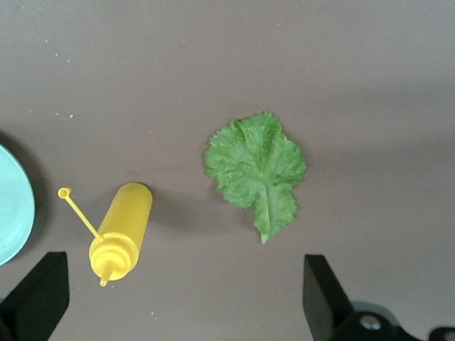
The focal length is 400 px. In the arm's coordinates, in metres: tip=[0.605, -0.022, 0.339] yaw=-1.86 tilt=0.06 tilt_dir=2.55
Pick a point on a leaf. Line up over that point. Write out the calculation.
Leaf: at (256, 165)
Where the gripper would land: (209, 117)
Offset right in the picture ≈ 0.057 m
Offset up in the picture ≈ -0.059 m
Picture right, in the arm's axes = (cos(yaw), sin(yaw)) = (cos(-1.86), sin(-1.86)) = (-0.285, -0.958)
Picture up, in the arm's axes = (-sin(yaw), cos(yaw)) = (0.958, -0.285)
Move = offset right × picture right + offset up × picture up = 0.057 × (-0.285, -0.958) + (-0.059) × (0.958, -0.285) = (-0.073, -0.038) m
Goal = tip + move = (0.605, -0.022) + (-0.073, -0.038) = (0.532, -0.060) m
Distance to move = √((-0.073)² + (-0.038)²) = 0.082 m
Lined up already (within 0.02 m)? 0.082 ≥ 0.02, so no
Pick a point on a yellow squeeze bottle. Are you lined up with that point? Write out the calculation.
Yellow squeeze bottle: at (115, 248)
Where the gripper would land: (209, 117)
Offset right in the picture ≈ -0.086 m
Offset up in the picture ≈ -0.097 m
Picture right, in the arm's axes = (cos(yaw), sin(yaw)) = (cos(-1.86), sin(-1.86)) = (-0.285, -0.958)
Picture up, in the arm's axes = (-sin(yaw), cos(yaw)) = (0.958, -0.285)
Move = offset right × picture right + offset up × picture up = -0.086 × (-0.285, -0.958) + (-0.097) × (0.958, -0.285) = (-0.068, 0.110) m
Goal = tip + move = (0.605, -0.022) + (-0.068, 0.110) = (0.537, 0.088) m
Distance to move = √((-0.068)² + 0.110²) = 0.129 m
Lined up (within 0.02 m)? 0.129 ≥ 0.02, so no
